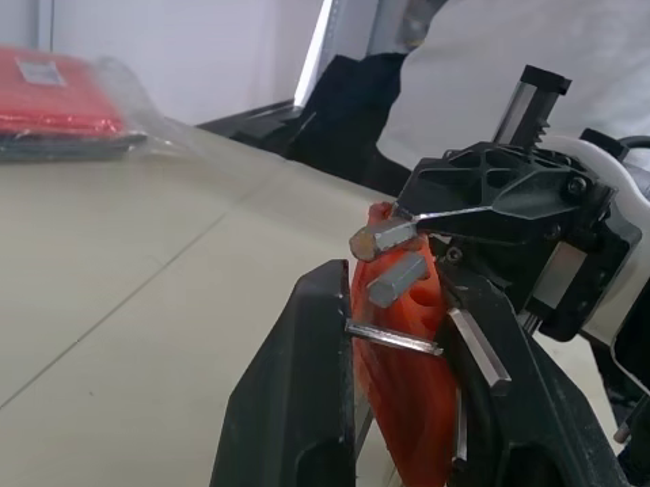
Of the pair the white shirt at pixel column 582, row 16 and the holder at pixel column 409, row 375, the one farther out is the white shirt.
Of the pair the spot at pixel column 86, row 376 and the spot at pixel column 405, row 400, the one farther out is the spot at pixel column 86, row 376.
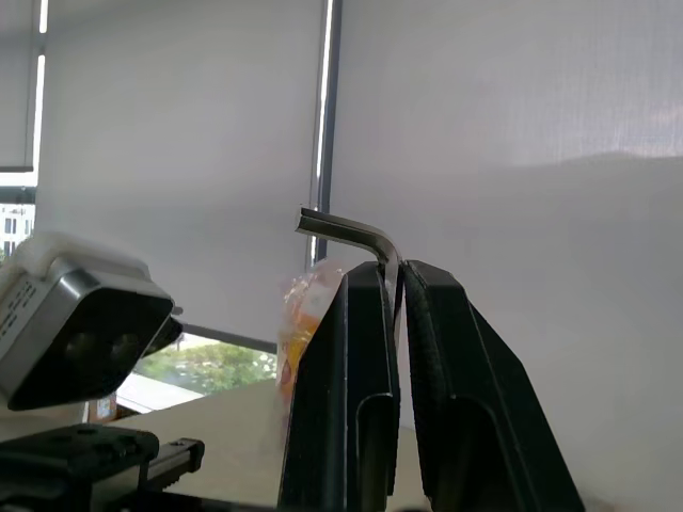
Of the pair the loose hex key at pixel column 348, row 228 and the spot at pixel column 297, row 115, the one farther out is the spot at pixel column 297, row 115.
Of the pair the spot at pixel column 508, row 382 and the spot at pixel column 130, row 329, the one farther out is the spot at pixel column 130, row 329.
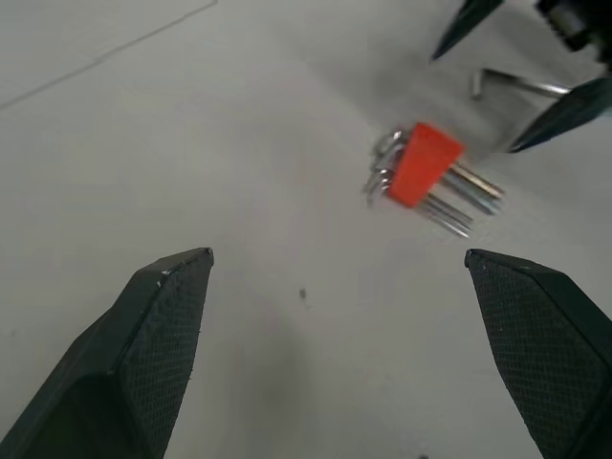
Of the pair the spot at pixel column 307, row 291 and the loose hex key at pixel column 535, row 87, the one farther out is the loose hex key at pixel column 535, row 87.
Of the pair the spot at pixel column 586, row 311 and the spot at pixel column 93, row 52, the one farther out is the spot at pixel column 93, row 52.
